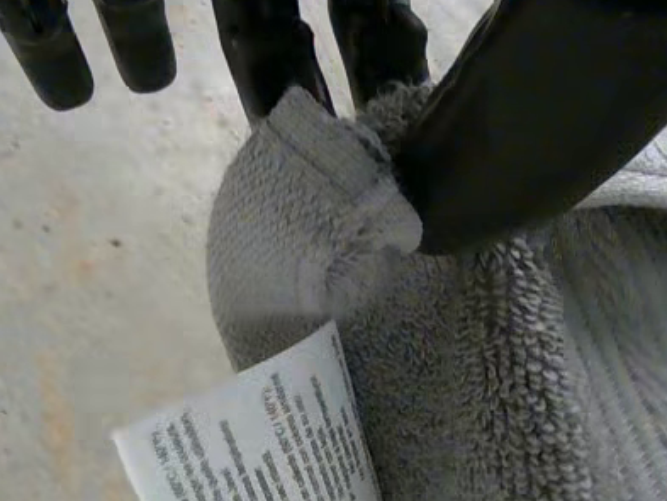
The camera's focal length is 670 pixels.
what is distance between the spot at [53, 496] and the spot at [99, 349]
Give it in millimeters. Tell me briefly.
approx 122 mm
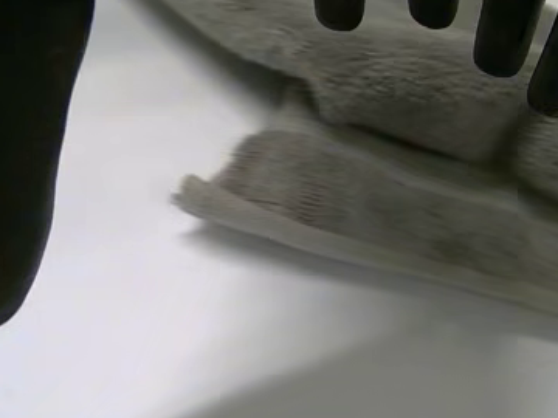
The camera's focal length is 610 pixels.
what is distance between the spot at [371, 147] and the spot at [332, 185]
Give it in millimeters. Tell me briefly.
approx 38 mm
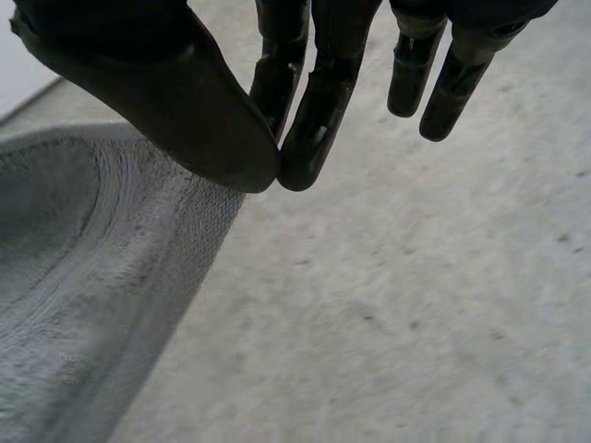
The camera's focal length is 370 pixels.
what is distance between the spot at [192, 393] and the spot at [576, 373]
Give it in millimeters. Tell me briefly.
approx 510 mm
